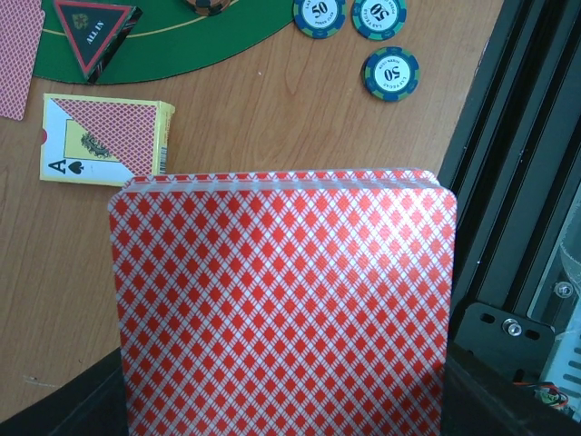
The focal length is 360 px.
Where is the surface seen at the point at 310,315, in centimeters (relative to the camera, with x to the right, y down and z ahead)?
(0.5, 1.8, 6.7)

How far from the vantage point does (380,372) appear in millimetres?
71

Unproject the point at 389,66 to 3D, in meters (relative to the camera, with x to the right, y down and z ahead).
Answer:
(0.076, -0.112, 0.259)

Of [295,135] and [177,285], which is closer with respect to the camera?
[177,285]

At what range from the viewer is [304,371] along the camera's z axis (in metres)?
0.069

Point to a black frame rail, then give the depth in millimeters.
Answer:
[517,182], 268 millimeters

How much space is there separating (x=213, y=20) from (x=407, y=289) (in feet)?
0.895

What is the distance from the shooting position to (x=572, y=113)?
0.859ft

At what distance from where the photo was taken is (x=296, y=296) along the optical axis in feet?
0.218

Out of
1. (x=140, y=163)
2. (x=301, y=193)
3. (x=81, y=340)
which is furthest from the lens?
(x=81, y=340)

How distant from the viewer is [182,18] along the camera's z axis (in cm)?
27.1

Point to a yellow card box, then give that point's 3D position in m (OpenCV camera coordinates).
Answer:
[104, 140], at (-0.134, -0.058, 0.259)

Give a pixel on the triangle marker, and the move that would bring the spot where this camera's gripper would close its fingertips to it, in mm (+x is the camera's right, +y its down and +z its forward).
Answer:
(92,31), offset (-147, -176, 169)

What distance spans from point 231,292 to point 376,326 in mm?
29

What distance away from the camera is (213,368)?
0.067m

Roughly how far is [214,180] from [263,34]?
0.786 feet

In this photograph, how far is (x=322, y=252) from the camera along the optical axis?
6.5 centimetres

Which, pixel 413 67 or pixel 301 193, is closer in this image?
pixel 301 193

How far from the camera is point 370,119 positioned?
268 millimetres

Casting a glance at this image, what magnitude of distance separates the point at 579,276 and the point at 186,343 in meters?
0.309
